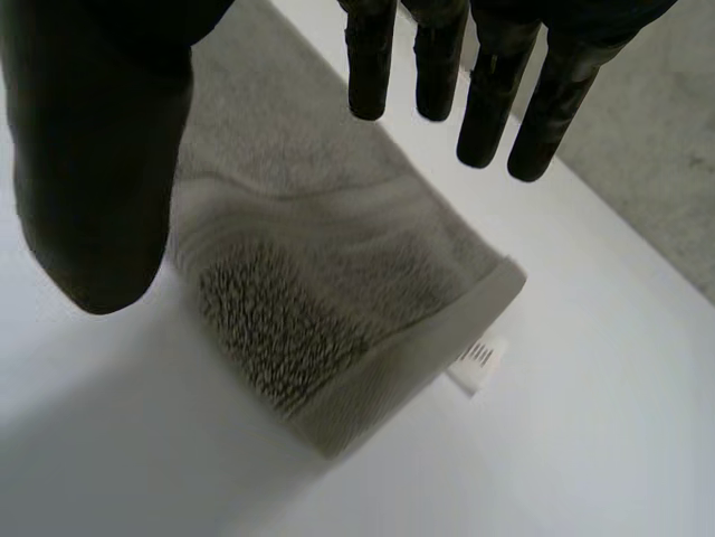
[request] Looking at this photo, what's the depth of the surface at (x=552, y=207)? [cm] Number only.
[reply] 55.1
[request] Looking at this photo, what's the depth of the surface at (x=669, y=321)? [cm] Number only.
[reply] 52.2
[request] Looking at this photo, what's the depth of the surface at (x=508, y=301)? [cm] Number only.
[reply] 43.0
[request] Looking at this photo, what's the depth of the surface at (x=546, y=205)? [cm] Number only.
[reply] 54.6
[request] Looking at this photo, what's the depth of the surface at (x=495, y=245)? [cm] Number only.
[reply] 46.5
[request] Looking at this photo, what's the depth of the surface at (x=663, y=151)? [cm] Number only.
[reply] 56.1
